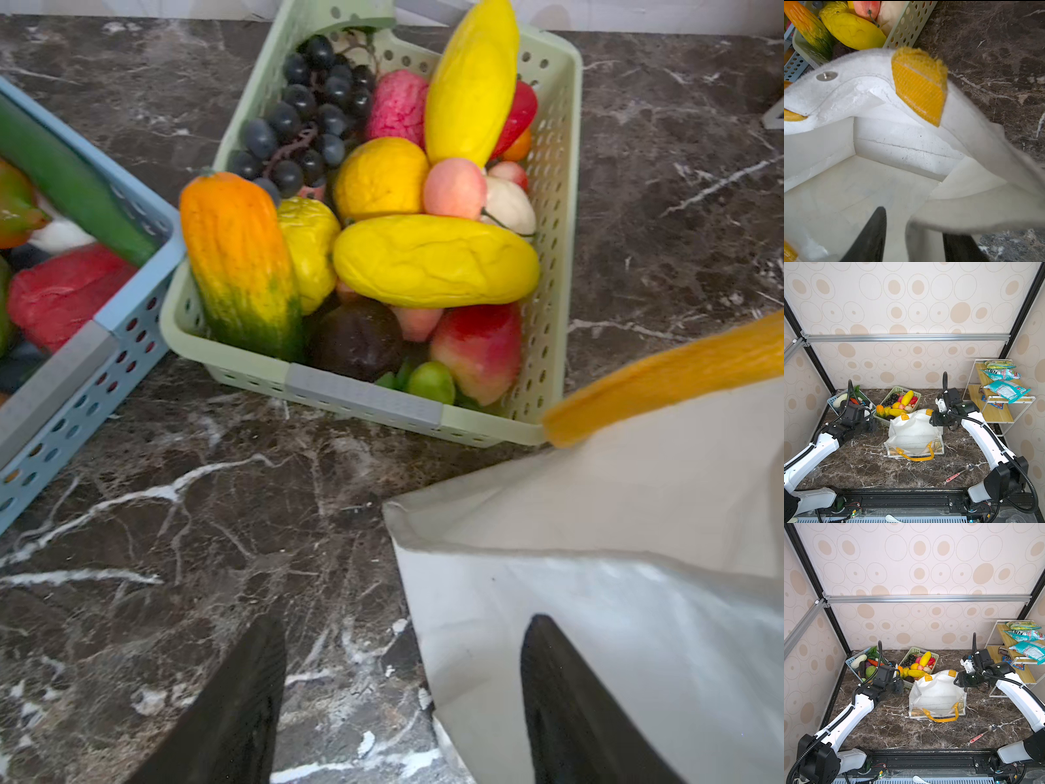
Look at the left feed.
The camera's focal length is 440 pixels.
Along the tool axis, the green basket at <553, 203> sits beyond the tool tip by 263 millimeters.
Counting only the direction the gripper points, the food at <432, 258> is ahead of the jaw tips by 185 millimeters.
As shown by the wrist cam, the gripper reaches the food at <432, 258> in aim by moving up.
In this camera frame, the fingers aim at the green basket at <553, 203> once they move up.
